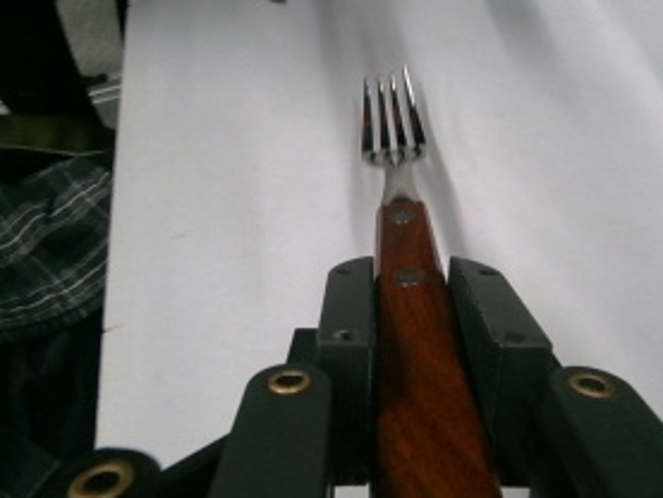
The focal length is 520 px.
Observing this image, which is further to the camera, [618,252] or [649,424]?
[618,252]

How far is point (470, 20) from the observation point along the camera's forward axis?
0.814ft

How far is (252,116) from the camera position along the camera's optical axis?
0.803 ft

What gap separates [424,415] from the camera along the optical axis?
72 mm

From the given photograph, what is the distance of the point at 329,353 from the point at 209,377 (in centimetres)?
12.2

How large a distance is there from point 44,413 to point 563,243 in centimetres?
24.6

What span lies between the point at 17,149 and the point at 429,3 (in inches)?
9.70

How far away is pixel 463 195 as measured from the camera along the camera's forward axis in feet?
0.657

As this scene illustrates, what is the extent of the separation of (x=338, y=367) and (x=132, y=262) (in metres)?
0.165

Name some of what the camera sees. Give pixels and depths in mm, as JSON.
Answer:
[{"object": "fork", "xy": [396, 190], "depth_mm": 179}]

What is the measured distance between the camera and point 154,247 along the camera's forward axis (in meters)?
0.218

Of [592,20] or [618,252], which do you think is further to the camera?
[592,20]

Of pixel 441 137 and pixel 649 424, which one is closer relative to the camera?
pixel 649 424

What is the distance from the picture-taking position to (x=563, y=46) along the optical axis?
8.98 inches

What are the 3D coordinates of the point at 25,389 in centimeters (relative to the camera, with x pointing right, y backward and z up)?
(-14.7, -25.5, -6.7)

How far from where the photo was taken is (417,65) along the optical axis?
0.240 metres

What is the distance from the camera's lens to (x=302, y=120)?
0.237 m

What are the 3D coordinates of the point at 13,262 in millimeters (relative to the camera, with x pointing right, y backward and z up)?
(-169, -286, -7)
